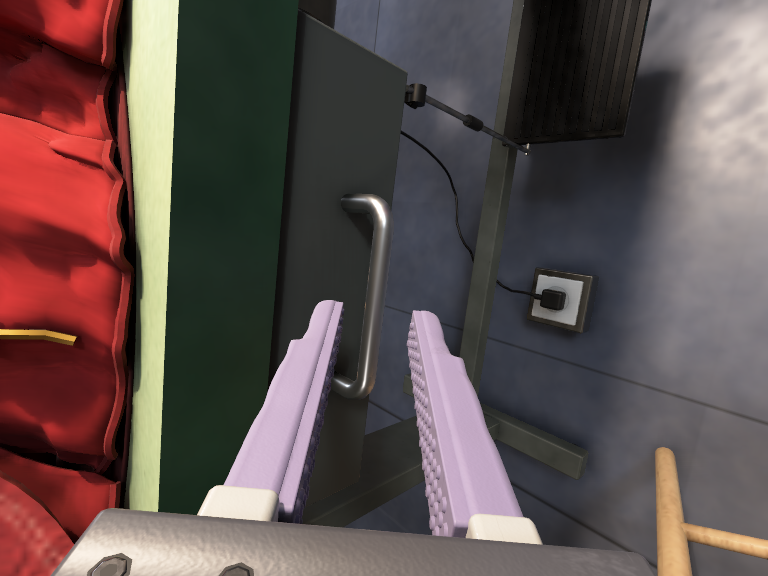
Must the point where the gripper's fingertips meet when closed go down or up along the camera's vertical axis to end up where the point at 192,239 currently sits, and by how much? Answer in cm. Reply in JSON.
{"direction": "up", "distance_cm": 3.4}

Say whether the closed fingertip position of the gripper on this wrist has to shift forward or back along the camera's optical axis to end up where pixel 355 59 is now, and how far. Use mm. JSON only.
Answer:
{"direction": "forward", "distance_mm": 29}

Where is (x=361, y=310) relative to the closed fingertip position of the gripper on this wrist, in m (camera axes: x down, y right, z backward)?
(-0.002, -0.010, -0.064)

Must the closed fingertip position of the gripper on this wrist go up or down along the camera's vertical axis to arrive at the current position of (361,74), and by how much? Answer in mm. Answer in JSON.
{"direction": "up", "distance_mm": 126}

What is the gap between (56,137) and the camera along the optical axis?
177 mm

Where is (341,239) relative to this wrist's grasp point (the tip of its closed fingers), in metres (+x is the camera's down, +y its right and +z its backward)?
(-0.042, -0.020, -0.043)

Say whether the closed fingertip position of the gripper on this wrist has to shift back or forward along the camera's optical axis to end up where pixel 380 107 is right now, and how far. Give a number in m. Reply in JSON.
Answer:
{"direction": "forward", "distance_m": 0.046}

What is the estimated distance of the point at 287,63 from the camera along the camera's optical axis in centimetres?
16.2

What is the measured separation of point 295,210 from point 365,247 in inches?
1.99

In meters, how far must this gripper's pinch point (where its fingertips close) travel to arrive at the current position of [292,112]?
0.10

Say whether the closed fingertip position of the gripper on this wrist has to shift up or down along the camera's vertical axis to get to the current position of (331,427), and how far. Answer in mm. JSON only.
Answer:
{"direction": "down", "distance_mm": 68}

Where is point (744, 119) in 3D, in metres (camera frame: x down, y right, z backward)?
(-0.256, 0.547, -0.586)

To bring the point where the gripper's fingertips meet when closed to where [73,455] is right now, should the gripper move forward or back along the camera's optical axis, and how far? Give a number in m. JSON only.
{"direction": "forward", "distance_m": 0.026}

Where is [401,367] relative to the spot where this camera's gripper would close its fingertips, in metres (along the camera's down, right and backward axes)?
(0.210, 0.053, -0.929)

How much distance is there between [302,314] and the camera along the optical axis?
202 millimetres

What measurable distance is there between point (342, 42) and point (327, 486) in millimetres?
248

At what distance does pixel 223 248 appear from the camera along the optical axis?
0.16 m

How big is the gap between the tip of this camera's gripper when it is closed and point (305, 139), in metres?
0.10

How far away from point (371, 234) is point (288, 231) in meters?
0.06

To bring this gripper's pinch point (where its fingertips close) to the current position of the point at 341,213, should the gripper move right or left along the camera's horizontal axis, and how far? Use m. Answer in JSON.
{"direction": "left", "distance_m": 0.019}
